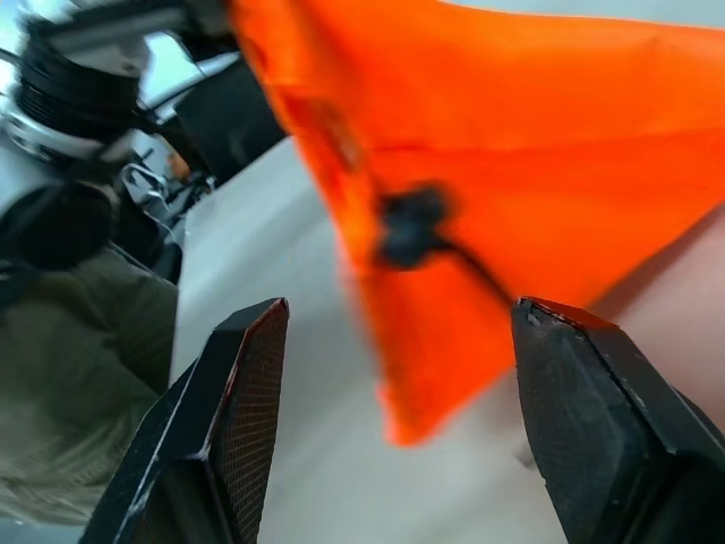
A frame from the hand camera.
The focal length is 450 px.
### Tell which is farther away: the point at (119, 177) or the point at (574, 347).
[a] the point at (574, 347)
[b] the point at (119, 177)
b

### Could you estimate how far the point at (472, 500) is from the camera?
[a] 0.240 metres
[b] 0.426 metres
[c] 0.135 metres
c

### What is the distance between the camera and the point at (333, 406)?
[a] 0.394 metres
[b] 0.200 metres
b

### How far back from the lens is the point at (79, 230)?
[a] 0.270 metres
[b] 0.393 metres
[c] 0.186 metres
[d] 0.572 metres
a

